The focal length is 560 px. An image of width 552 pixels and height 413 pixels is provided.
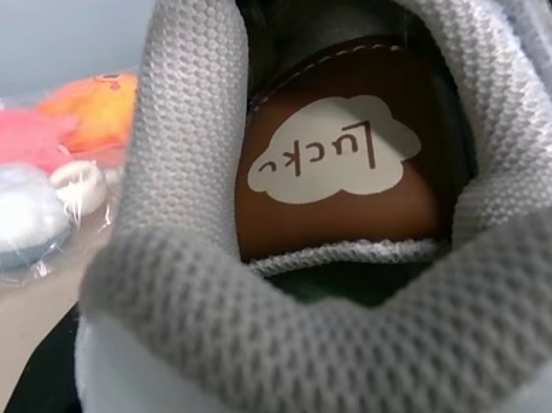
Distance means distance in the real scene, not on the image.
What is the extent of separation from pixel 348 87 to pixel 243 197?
23mm

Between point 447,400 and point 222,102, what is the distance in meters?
0.04

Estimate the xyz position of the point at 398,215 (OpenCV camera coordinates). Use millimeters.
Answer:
(16, 1, 74)

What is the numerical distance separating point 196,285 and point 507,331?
0.099 feet

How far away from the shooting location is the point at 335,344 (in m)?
0.06

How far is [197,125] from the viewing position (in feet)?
0.23

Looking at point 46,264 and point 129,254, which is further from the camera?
point 46,264

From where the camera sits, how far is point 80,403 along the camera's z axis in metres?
0.07

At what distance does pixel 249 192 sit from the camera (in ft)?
0.27

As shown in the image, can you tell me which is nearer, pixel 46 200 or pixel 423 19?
pixel 423 19

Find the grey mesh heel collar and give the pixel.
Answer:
(382,337)

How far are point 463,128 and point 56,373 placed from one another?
0.06 m

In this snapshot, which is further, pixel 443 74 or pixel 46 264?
pixel 46 264

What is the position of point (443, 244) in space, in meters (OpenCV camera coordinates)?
(0.022, 0.005, 0.072)

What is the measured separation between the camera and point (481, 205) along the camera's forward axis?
0.06 metres

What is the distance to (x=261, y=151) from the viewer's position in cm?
8.5

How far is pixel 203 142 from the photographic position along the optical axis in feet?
0.23

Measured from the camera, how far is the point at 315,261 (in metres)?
0.08
